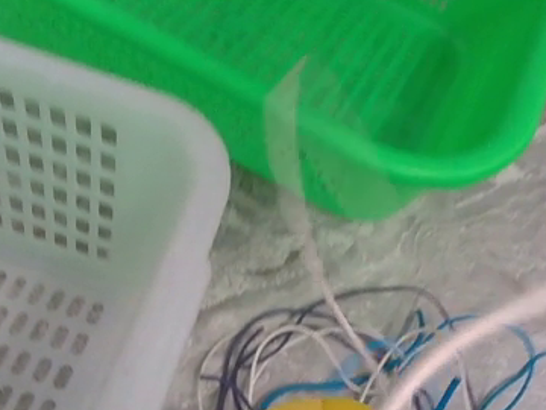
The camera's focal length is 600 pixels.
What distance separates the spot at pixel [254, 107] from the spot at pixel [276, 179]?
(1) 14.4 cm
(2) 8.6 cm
(2) 8.6 cm
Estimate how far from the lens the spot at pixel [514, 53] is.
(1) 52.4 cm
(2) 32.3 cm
(2) 32.3 cm
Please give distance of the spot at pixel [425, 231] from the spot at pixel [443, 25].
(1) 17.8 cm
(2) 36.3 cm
(1) 17.8 cm
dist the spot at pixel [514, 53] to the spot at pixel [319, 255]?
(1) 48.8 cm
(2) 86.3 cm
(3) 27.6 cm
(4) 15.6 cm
(4) 15.6 cm
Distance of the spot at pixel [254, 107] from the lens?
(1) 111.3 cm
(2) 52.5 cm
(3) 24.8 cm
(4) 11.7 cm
(3) 24.8 cm
